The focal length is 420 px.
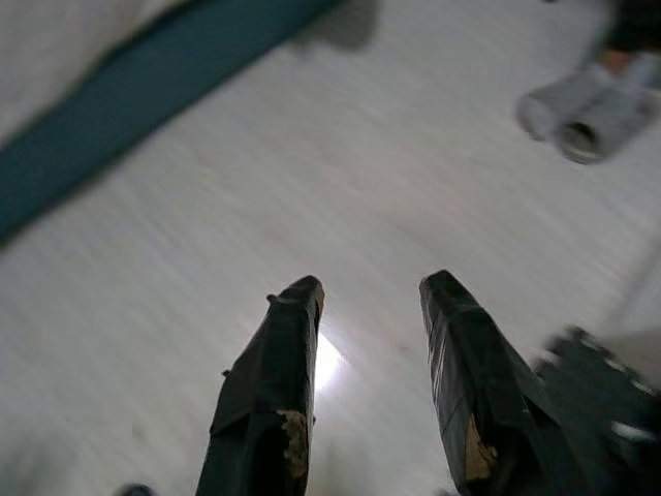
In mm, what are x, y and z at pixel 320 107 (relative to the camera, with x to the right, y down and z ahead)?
(-19, -302, 935)

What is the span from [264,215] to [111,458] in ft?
1.61

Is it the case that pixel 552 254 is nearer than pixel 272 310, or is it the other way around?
pixel 272 310

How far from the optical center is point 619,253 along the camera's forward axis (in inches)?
34.58

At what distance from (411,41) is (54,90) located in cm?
76.7

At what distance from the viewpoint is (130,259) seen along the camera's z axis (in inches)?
32.54

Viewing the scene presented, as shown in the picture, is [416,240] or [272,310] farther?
[416,240]

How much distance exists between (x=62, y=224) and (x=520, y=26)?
115.6 centimetres

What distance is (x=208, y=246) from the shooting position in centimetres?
83.0

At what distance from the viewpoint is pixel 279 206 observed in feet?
2.82

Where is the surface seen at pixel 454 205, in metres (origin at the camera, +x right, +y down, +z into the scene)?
(0.262, -0.081, 0.878)

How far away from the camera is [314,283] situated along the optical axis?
109mm

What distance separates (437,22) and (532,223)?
1.823 feet

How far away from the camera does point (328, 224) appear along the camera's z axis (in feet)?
2.79

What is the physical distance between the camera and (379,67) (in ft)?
3.22

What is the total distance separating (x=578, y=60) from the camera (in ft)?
3.33

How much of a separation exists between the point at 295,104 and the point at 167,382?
0.62m

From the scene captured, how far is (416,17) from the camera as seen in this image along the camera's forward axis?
104.3 centimetres

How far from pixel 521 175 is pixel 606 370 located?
0.42m

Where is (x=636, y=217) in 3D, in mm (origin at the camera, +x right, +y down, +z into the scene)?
(666, -58, 905)

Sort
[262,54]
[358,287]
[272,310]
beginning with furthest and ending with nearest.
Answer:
[262,54] → [358,287] → [272,310]

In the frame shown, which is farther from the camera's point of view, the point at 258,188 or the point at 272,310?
the point at 258,188

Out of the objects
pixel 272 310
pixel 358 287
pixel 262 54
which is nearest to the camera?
pixel 272 310
